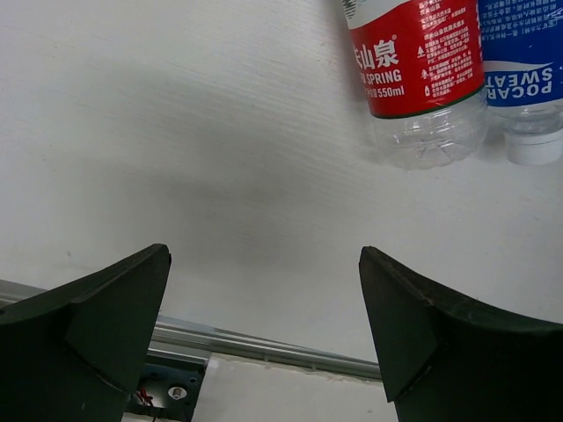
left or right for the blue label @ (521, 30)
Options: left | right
right
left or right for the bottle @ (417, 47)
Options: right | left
right
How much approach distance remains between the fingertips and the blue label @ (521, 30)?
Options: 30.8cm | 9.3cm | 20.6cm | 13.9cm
9.3cm
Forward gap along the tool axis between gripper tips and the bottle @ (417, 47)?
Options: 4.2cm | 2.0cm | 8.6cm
8.6cm
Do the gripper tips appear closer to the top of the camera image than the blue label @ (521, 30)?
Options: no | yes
no
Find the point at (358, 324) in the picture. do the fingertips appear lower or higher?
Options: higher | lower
higher
